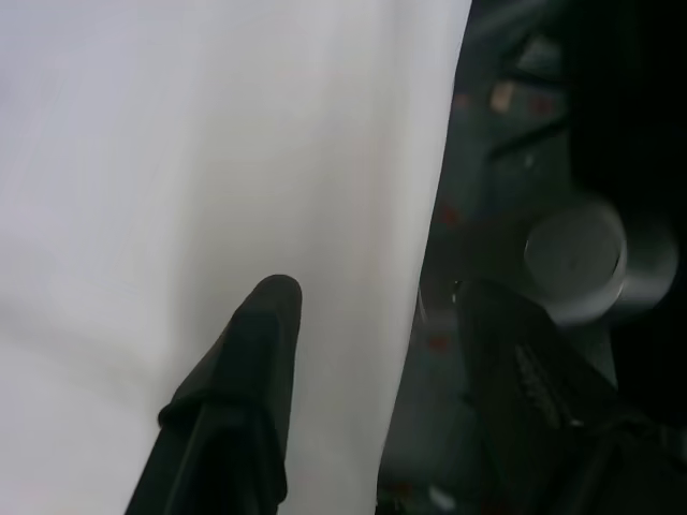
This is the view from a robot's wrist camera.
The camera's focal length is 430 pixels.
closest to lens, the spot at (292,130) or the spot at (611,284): The spot at (292,130).
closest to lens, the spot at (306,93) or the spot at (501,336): The spot at (501,336).
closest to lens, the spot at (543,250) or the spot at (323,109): The spot at (323,109).
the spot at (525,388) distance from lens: 64 millimetres.
